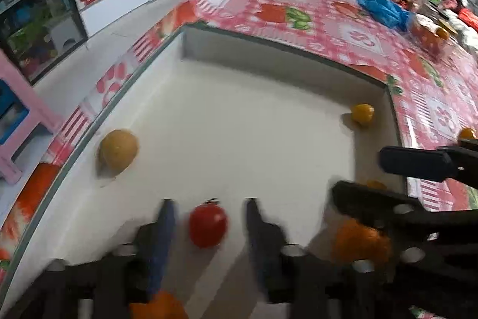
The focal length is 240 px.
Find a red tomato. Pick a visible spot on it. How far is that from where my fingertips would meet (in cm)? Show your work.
Where the fingertips would meet: pixel (209, 205), depth ≈ 13.1 cm
Red tomato: pixel (208, 220), depth ≈ 12.3 cm
Forward = object depth - fingertip depth = 12.3 - 13.1 = -0.8 cm
Right of the fingertips ≈ 0.0 cm
Down from the fingertips ≈ 0.6 cm
Distance = √(forward² + right² + down²) = √((-0.8)² + 0.0² + 0.6²) = 1.0 cm
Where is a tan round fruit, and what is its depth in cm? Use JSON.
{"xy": [118, 149], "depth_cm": 14.9}
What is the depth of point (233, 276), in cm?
12.2
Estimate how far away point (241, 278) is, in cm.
12.1
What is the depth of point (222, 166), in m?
0.165
